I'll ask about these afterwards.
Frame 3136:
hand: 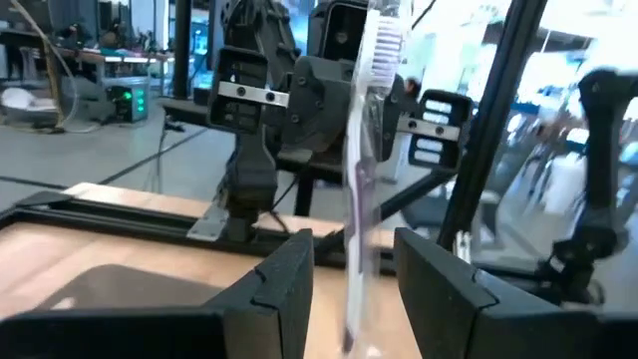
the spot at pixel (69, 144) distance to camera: 3.3 m
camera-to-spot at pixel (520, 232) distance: 3.1 m
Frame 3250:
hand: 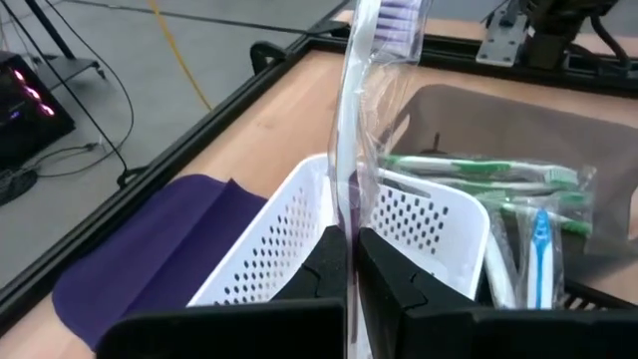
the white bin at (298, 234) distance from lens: 0.3 m
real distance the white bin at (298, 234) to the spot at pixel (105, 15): 4.3 m
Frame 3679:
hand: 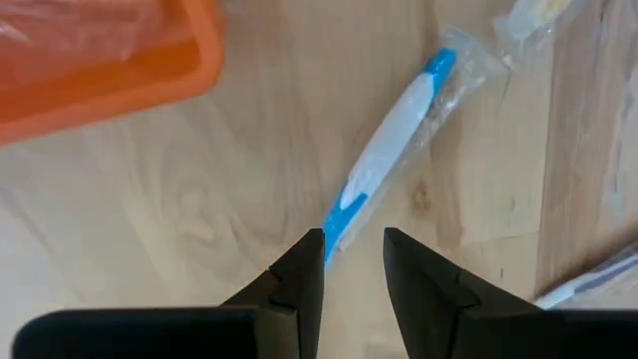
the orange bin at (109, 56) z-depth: 0.1 m
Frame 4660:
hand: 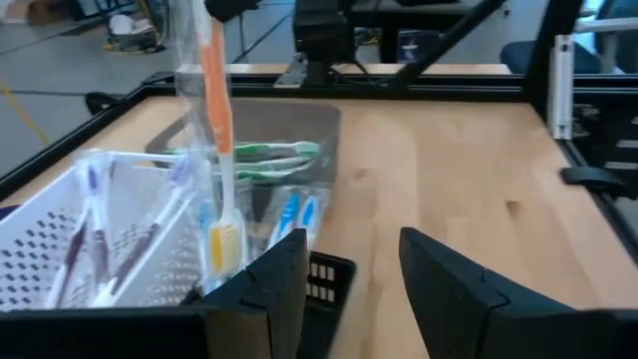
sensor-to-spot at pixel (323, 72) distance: 0.6 m
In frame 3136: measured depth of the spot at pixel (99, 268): 0.3 m
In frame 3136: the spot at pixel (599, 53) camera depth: 3.9 m
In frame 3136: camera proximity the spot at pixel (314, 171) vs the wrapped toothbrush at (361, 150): The wrapped toothbrush at (361, 150)
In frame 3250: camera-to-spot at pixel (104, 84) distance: 2.4 m
